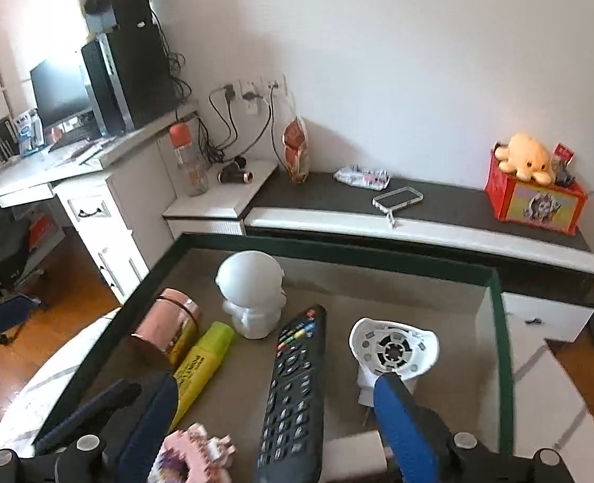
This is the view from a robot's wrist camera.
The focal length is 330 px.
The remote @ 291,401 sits 16.9 cm from the camera.
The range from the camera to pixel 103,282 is 148.2 cm.
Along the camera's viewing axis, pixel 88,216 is 92.3 cm out.
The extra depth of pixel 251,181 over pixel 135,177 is 21.0 cm.
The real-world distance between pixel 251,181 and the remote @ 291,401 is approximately 101.7 cm.
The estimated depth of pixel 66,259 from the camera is 174.0 cm.
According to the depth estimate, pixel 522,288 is 84.2 cm from the camera.
